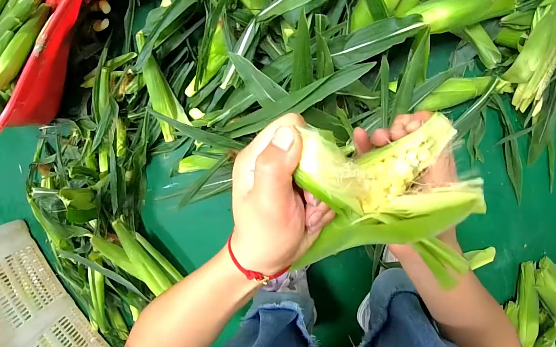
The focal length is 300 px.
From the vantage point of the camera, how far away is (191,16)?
448 millimetres

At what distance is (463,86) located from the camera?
0.41m

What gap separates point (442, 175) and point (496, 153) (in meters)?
0.38

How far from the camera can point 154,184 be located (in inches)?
22.50

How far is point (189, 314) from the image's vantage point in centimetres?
23.3

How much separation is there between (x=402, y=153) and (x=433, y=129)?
28mm

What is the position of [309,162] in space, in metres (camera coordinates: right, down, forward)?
(0.017, -0.006, 0.168)

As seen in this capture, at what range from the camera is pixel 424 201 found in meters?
0.18

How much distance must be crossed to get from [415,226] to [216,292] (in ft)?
0.51

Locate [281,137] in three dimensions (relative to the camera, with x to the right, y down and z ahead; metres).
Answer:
(0.002, -0.020, 0.165)

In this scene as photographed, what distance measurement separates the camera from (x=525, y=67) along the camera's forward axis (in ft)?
1.14

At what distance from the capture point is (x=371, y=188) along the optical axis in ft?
0.68

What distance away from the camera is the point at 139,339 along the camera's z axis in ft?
0.81

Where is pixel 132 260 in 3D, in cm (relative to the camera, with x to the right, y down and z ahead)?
(-28.9, 16.6, 52.5)

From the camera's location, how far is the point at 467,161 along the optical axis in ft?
1.51

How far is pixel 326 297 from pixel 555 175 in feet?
1.87

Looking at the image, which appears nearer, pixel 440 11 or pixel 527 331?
pixel 440 11

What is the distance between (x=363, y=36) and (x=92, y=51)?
0.52m

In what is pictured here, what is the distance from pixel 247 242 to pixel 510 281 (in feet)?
2.07
